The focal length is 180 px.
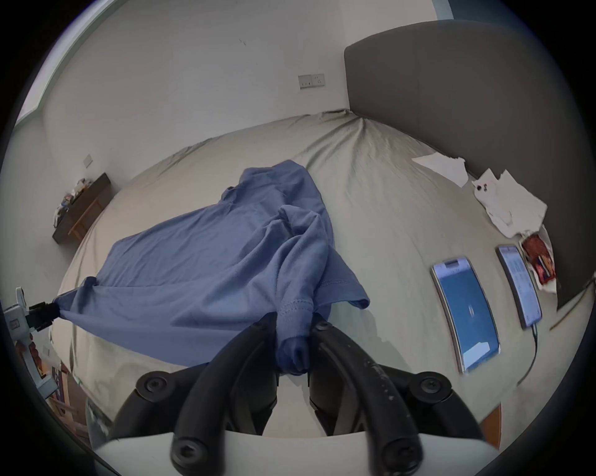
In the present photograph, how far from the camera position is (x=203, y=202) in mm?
411

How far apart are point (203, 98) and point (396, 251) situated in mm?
1404

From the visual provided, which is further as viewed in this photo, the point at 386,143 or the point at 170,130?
the point at 170,130

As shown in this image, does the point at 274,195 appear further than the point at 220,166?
No

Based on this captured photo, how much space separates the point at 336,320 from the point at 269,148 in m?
0.62

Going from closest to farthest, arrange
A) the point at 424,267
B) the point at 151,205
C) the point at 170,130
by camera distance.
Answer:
the point at 424,267 → the point at 151,205 → the point at 170,130

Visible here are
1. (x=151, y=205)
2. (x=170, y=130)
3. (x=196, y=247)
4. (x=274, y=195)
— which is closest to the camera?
(x=196, y=247)

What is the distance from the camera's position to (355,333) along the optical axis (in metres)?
0.17

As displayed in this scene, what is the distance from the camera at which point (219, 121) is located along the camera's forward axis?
3.247ft

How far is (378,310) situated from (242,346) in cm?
16.8

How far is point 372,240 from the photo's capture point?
24.8 cm

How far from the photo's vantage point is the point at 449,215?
25.2 centimetres

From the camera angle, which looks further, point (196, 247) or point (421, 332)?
point (196, 247)

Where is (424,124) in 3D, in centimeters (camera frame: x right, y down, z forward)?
(45.2, -41.0, 43.6)

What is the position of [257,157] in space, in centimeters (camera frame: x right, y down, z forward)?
(-13.8, -27.6, 55.2)

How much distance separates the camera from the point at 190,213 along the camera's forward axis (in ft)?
1.20

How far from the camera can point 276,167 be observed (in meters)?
0.42

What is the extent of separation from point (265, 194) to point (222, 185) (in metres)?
0.18

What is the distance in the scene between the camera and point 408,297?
0.18 metres

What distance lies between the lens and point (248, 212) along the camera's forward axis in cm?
32.7

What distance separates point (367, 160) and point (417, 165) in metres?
0.14

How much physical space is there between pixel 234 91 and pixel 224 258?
1.23 metres

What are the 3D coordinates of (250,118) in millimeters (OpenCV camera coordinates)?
(-337, -844, 1021)
